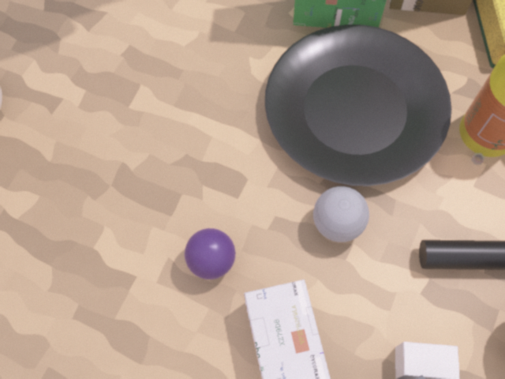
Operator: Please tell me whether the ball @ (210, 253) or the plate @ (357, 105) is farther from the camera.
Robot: The plate is more distant.
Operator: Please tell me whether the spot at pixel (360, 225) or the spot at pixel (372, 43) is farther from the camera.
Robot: The spot at pixel (372, 43) is more distant.
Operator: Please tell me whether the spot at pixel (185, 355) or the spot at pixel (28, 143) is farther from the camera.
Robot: The spot at pixel (28, 143) is more distant.
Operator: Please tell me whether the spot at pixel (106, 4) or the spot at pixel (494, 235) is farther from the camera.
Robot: The spot at pixel (106, 4) is more distant.
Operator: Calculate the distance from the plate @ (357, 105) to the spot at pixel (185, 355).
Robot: Just about 27.9 centimeters.
